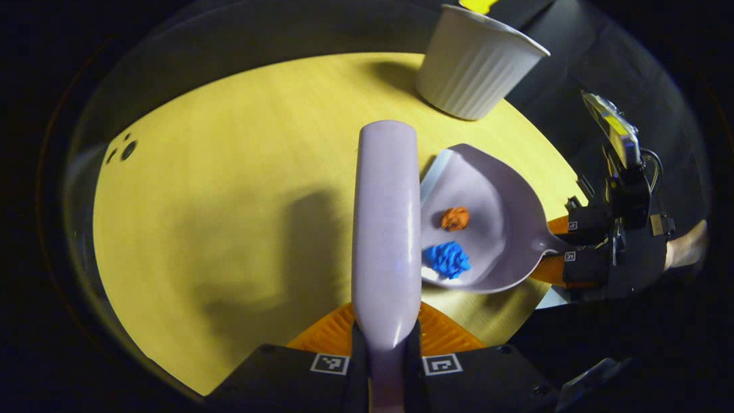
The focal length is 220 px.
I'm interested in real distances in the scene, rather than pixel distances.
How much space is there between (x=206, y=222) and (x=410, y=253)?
204 millimetres

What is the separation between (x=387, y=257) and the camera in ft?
0.34

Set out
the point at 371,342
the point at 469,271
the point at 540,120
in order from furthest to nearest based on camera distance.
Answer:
1. the point at 540,120
2. the point at 469,271
3. the point at 371,342

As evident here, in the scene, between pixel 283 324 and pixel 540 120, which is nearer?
pixel 283 324

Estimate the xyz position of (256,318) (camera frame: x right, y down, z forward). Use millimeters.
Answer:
(-106, 118, 157)

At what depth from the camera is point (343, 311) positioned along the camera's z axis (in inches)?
4.71

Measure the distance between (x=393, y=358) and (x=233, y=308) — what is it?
0.524 ft

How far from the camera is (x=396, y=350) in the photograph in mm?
89

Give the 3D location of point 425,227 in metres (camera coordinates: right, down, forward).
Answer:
(0.061, 0.025, 0.219)

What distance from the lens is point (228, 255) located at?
172 millimetres

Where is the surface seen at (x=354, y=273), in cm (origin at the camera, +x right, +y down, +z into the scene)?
(-0.7, 4.0, 10.8)

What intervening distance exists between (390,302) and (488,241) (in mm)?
181

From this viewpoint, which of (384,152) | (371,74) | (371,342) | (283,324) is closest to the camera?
(371,342)

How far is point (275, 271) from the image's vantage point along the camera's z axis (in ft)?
0.58

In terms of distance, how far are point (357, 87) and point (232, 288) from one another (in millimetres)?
362

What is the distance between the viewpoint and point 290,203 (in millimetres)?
206

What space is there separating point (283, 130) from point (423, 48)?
0.43 meters

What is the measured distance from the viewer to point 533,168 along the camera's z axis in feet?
0.97

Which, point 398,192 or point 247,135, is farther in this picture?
point 247,135

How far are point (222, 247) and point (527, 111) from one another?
861 mm

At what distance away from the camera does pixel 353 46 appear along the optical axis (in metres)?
0.36

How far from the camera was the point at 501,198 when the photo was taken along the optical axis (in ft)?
0.78

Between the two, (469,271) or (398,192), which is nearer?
(398,192)
